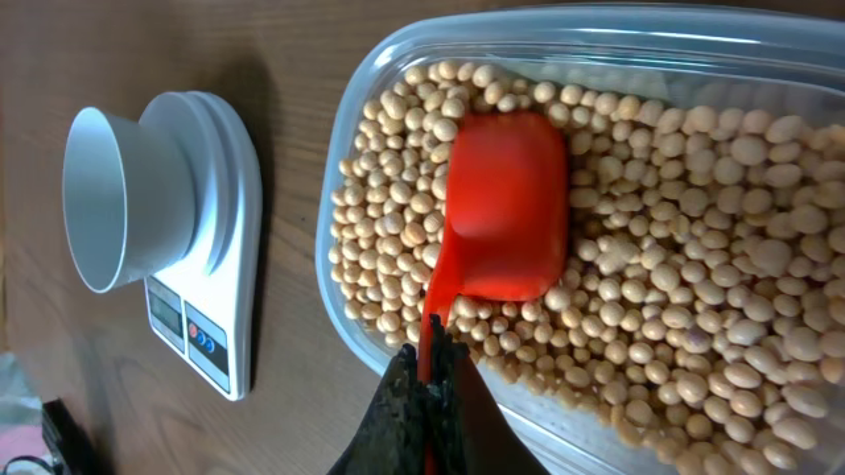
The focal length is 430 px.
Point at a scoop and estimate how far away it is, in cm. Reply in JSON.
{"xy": [503, 251], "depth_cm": 11.7}
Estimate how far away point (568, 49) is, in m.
0.109
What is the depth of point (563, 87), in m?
0.126
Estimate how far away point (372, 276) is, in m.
0.154
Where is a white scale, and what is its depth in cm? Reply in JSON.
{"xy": [201, 292], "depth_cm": 32.1}
